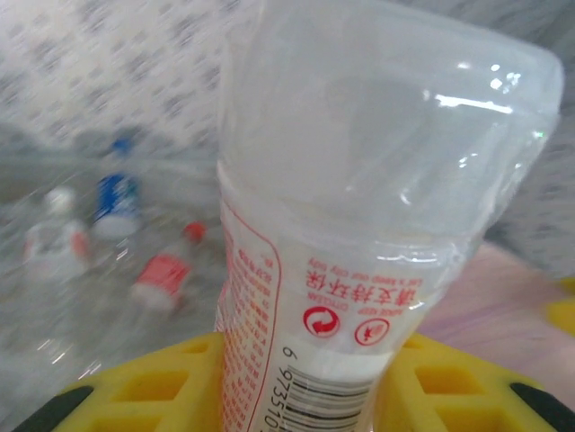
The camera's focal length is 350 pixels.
Planning a pinch grasp on the blue-labelled bottle at 119,220: how wide is it, in millimeters? Answer in JSON.

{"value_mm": 55}

Give me the range from the camera to the blue-labelled bottle at 119,220. In millimeters, please. Answer in JSON.

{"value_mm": 486}

